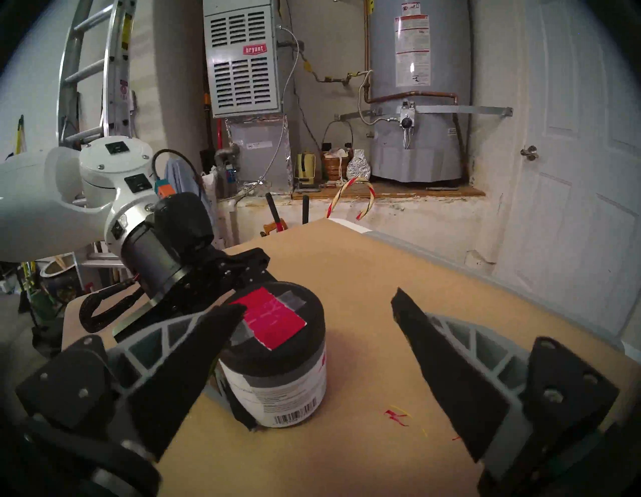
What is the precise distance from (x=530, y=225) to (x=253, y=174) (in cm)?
152.1

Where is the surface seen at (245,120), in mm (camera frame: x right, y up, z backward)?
(-404, 693, -1323)

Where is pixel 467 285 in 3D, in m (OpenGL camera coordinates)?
(0.193, -0.056, -0.295)

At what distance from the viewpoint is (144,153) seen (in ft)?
0.740

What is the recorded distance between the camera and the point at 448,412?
0.069 meters

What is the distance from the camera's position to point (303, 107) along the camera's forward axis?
5.690 feet

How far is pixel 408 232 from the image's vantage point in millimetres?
1395

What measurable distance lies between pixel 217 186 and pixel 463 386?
5.074 feet

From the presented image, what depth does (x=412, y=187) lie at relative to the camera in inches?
55.83

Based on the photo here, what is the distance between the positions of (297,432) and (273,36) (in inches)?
55.90

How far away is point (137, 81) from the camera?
1.068 metres

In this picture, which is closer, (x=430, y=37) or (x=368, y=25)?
(x=430, y=37)

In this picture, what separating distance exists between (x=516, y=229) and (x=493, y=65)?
905 millimetres

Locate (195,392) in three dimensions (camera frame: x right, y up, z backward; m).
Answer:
(-0.041, -0.050, -0.073)

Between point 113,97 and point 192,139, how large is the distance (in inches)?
23.84

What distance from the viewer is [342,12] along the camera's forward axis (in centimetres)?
148.6

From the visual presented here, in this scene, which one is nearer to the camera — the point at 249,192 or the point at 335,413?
the point at 335,413

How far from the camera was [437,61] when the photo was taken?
3.759 feet

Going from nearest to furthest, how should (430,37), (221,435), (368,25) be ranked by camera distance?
(221,435), (430,37), (368,25)

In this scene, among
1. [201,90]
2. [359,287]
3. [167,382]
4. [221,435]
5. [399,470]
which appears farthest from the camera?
[201,90]

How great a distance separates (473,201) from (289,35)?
136.1 cm

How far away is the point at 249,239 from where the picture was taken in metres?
1.415

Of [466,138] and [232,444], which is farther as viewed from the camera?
[466,138]
